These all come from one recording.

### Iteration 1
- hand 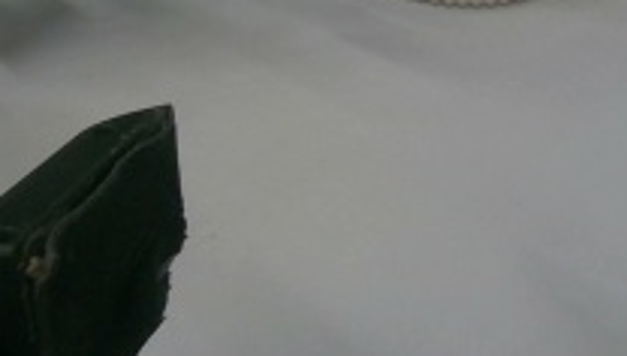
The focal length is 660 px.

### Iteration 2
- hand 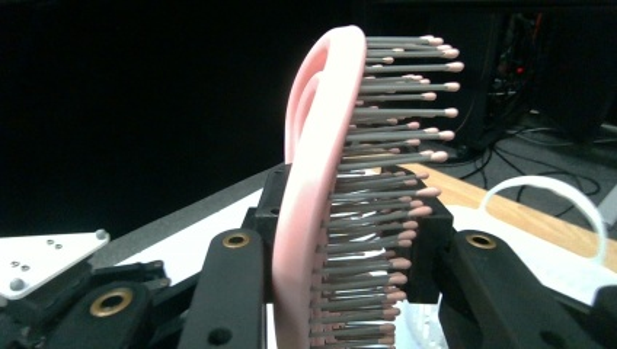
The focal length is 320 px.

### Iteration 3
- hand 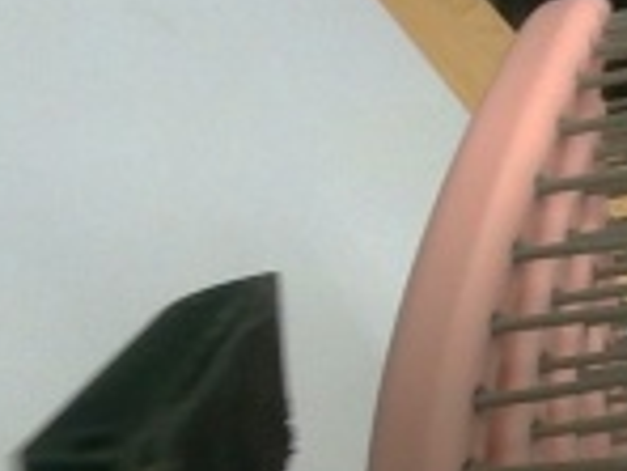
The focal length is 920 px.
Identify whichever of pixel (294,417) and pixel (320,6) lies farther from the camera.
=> Pixel (320,6)
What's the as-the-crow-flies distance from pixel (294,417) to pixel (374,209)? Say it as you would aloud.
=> Nine centimetres
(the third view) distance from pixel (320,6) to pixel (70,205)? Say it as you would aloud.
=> Sixteen centimetres
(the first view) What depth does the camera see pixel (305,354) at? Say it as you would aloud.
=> Nineteen centimetres
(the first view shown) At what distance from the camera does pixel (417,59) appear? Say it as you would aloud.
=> Thirty centimetres
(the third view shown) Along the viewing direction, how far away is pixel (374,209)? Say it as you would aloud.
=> Thirty-one centimetres
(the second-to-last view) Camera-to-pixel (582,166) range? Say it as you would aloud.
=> One hundred fifty-one centimetres
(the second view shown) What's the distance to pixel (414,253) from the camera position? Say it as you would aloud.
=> Eight centimetres
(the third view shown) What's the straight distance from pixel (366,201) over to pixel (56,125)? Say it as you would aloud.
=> Ten centimetres
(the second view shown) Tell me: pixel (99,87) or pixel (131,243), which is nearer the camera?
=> Pixel (99,87)
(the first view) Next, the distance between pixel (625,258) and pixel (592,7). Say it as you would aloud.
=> Sixteen centimetres
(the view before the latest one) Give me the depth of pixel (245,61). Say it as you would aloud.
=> One hundred twenty-four centimetres
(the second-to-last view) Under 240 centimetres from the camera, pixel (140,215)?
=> Yes
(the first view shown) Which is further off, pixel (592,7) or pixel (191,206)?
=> Pixel (592,7)
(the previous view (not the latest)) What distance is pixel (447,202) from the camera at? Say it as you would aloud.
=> Fifty centimetres
